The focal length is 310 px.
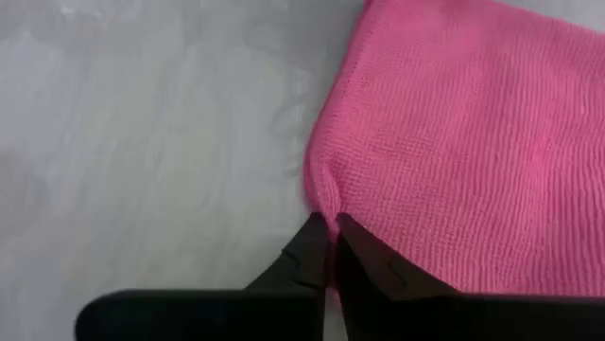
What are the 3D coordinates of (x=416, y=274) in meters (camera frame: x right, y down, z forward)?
(0.024, 0.022, 0.064)

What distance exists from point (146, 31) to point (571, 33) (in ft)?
0.585

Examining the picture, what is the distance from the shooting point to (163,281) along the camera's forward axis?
0.098 meters

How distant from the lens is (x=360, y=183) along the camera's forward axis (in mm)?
109

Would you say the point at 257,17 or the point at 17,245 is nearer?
the point at 17,245

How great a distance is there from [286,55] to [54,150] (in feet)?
0.301

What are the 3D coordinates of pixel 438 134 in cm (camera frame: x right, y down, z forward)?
(5.1, -1.4, 11.6)

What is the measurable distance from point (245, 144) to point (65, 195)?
0.206 ft

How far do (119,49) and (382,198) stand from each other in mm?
116

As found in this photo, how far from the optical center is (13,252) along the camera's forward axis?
0.096 metres

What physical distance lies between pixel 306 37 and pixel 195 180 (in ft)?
0.241

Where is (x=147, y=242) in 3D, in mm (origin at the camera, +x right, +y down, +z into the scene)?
(-52, 24, 100)

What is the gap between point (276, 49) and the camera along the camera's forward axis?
12.4 centimetres

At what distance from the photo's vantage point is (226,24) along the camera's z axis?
12.6cm

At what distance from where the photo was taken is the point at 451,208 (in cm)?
10.8

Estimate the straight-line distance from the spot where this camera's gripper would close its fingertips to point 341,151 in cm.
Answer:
2.6

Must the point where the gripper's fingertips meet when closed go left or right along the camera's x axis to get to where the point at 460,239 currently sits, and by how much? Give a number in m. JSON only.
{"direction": "right", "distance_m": 0.044}

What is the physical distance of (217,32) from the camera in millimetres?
124

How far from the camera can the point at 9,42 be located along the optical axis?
115 millimetres

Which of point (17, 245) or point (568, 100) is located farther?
point (568, 100)

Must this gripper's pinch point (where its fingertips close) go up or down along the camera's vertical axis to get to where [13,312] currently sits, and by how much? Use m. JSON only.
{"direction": "down", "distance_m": 0.024}

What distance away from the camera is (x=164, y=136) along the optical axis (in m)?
0.111

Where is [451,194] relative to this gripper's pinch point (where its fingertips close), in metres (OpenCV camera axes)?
(0.042, -0.010, 0.000)
